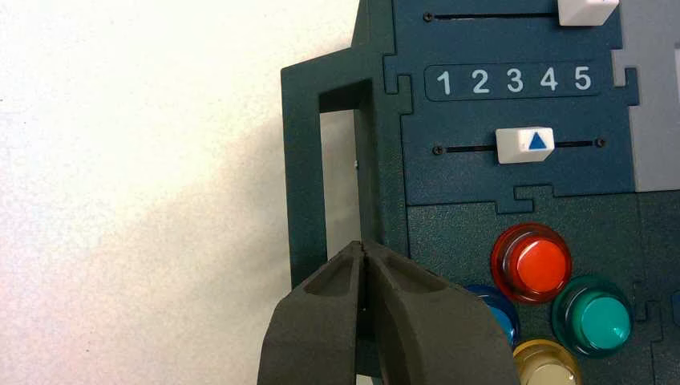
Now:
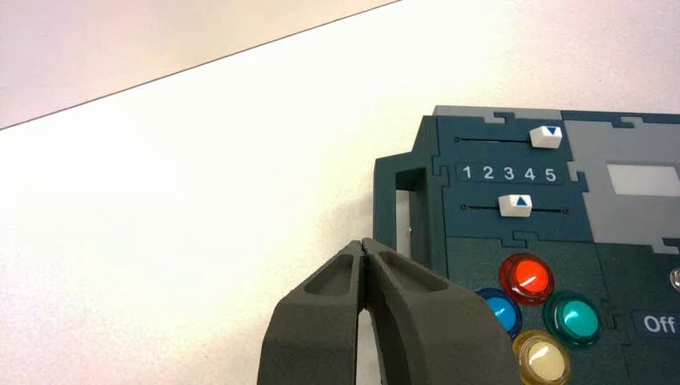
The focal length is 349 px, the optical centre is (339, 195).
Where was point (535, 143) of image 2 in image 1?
[566, 19]
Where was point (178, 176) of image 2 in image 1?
out of view
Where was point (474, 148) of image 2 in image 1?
[458, 35]
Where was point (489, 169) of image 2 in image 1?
[482, 75]
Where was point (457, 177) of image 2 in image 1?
[427, 95]
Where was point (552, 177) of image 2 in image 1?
[586, 82]
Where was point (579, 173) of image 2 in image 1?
[629, 71]
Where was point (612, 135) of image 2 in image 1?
out of view
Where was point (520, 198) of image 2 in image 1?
[535, 135]
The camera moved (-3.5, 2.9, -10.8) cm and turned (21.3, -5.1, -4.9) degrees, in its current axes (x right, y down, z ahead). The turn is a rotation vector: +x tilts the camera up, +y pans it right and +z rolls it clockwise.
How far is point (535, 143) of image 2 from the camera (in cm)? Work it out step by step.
Match in image 1: (566, 19)
Lens distortion: small
Corrected for the turn = (566, 19) rotated by (-21.3, 5.1, 4.9) degrees = (596, 175)
Shift in x = 596 - 535 = 61 px
Pixels from centre = 596 - 339 = 257 px
Depth = (focal length × move right - pixels from centre × move ahead) / shift = (349 × (-3.5) - 257 × (-10.8)) / 61 = (-1221.5 - (-2775.6)) / 61 = 1554.1 / 61 = 25.5 cm
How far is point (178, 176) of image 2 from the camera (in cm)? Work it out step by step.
Match in image 1: out of view, so can't triangulate
Estimated depth ≈ 35.0 cm
